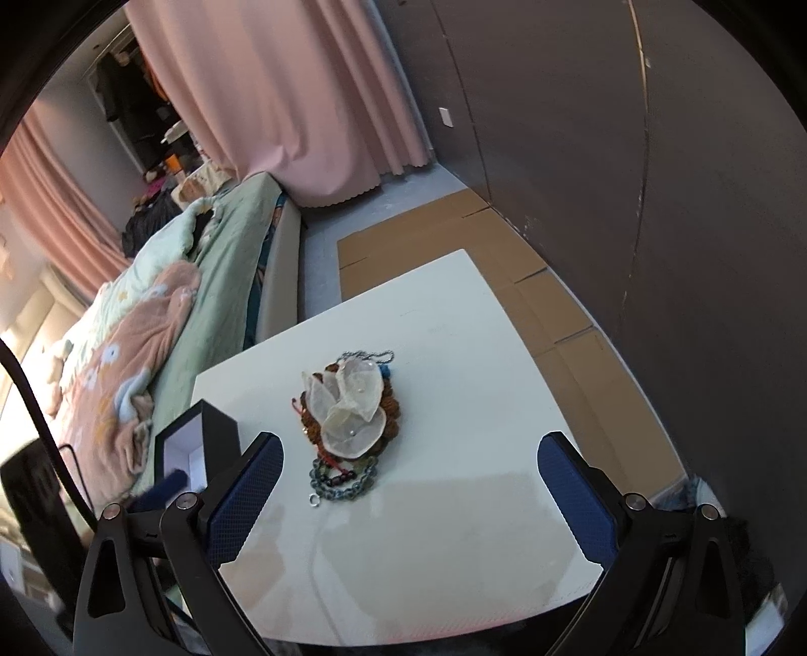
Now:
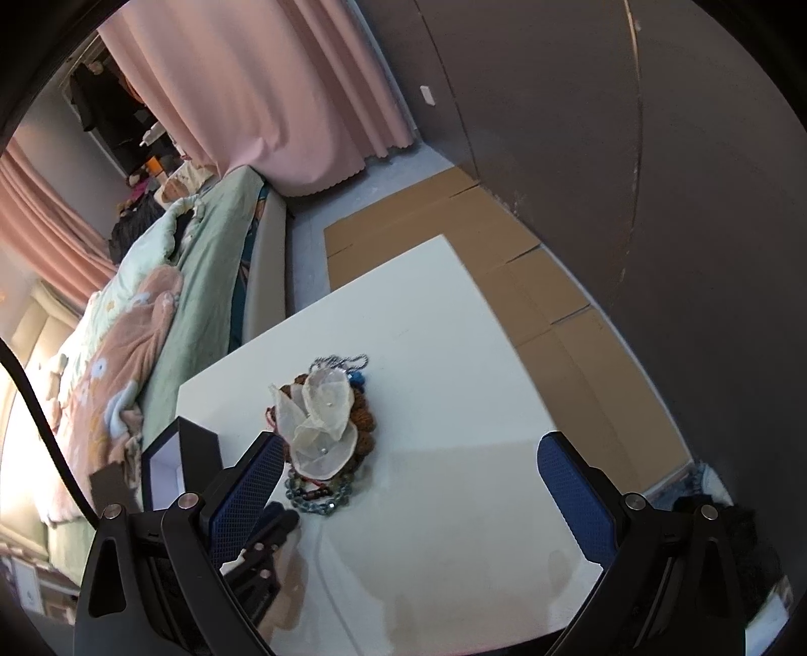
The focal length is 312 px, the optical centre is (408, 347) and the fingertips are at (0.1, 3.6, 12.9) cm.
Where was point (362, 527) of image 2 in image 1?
[381, 513]
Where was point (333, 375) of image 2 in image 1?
[364, 365]
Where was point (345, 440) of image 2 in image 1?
[374, 422]
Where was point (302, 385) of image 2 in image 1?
[335, 372]
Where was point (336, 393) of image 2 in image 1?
[366, 381]
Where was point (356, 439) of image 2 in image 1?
[384, 422]
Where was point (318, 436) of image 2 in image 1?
[347, 419]
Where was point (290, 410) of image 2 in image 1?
[323, 393]
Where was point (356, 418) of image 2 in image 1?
[384, 404]
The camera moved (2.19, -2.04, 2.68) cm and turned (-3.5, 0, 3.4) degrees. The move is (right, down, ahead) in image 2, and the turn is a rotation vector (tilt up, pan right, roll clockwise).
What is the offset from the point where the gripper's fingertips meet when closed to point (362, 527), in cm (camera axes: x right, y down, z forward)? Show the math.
In image 1: (381, 513)
Lens distortion: too large to triangulate
Depth ≈ 20.5 cm
Right of the camera ≈ -3.5 cm
Down from the camera ≈ 13.5 cm
From the fingertips = (right, down, depth) - fingertips = (-3.5, 13.5, 20.5) - (0.1, 3.6, 12.9) = (-3.6, 9.9, 7.6) cm
Between the fingers? no
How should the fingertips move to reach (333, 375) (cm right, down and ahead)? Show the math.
In image 1: (364, 365)
Lens distortion: small
Without the rotation = (364, 365) rotated by (3.5, 0, -3.4) degrees = (365, 349)
Shift in x = 365 - 333 = 32 px
Pixels from centre = 365 - 408 = -43 px
Depth = (focal length × move right - pixels from centre × move ahead) / shift = (312 × 2.19 - (-43) × 2.68) / 32 = (683.28 - (-115.24)) / 32 = 798.52 / 32 = 25.0 cm
Right of the camera = (x - centre x) × depth / focal length = (333 - 408) × 25.0 / 312 = -6.0 cm
Down from the camera = (y - centre y) × depth / focal length = (375 - 347) × 25.0 / 312 = 2.2 cm
From the fingertips = (right, down, depth) - fingertips = (-6.0, 2.2, 25.0) - (0.1, 3.6, 12.9) = (-6.1, -1.4, 12.1) cm
Between the fingers? no
